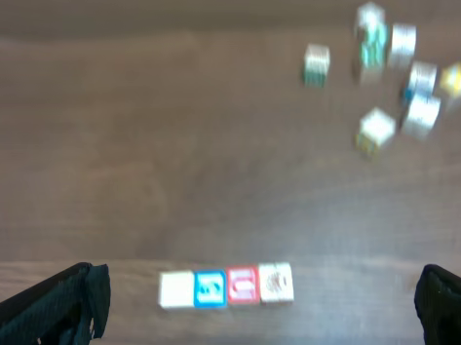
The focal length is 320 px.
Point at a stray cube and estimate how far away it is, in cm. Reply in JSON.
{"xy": [274, 272], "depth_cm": 29.0}
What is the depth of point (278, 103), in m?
0.43
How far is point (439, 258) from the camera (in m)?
0.32
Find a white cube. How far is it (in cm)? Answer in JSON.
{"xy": [419, 121], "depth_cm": 37.0}
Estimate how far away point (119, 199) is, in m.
0.37
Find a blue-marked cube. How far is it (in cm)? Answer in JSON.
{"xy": [211, 297], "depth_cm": 28.4}
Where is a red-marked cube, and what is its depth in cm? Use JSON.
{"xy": [242, 275], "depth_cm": 29.1}
